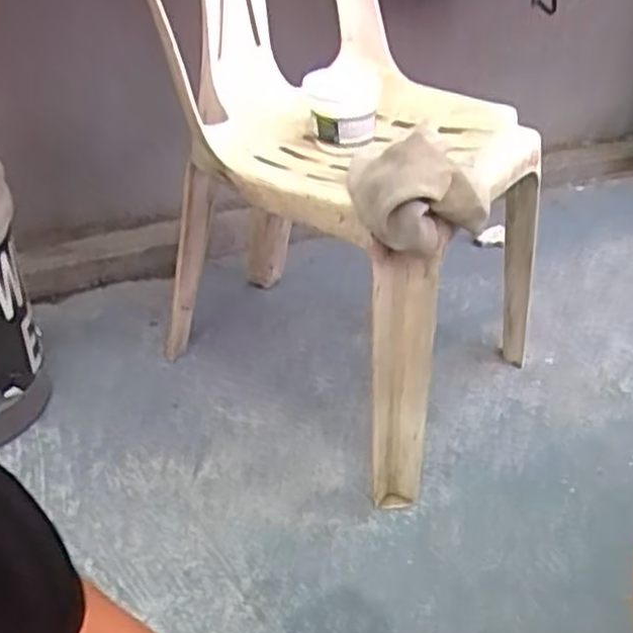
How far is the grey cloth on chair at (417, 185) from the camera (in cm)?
75.6
